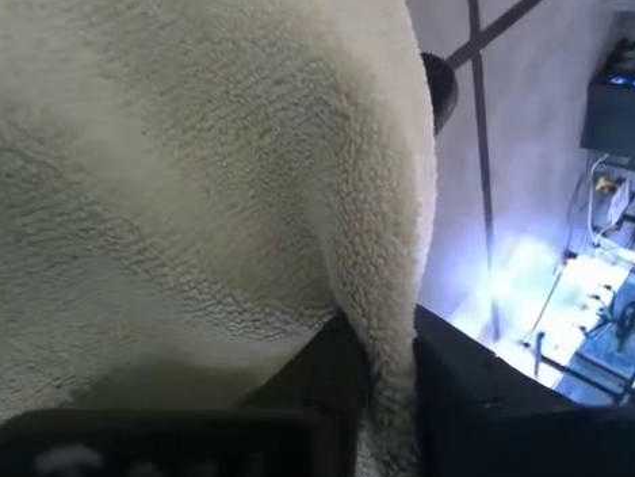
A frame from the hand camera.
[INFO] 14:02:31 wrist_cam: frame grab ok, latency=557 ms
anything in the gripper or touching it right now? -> Looks like a pale fluffy cloth
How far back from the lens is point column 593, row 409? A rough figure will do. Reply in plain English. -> Looks like 3 cm.
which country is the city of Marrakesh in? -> Marrakesh is in Morocco.
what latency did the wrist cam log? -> The wrist cam logged a latency of 557 ms.
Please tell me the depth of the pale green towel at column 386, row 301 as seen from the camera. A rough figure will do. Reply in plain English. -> I'd say 9 cm.
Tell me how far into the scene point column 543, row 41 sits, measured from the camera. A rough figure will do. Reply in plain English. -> Looks like 201 cm.
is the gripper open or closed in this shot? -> Can't tell for sure from this view
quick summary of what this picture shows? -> A pale yellowish fluffy cloth fills most of the view up close, with dark gripper parts at the bottom and a light surface with dark lines, a bright glare and some cables on the right.
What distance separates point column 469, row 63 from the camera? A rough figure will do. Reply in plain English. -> About 168 cm.
